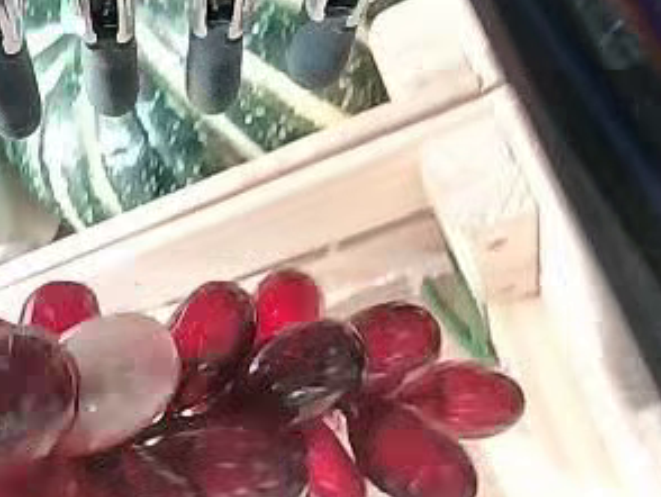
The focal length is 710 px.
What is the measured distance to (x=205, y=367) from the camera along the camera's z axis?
0.117 meters

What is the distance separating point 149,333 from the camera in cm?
11.1

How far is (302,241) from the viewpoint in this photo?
0.289 meters

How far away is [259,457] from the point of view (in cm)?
11.0

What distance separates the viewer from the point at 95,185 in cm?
29.4

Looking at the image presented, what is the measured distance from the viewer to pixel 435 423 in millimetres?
139

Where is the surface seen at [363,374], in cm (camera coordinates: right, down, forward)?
(0.5, 2.2, 12.6)

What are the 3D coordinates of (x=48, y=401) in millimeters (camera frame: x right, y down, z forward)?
(-37, 20, 87)

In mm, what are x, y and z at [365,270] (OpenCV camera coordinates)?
(15, 10, 336)

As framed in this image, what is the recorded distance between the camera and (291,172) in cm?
24.9

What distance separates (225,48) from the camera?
0.175 metres

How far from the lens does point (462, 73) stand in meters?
0.237
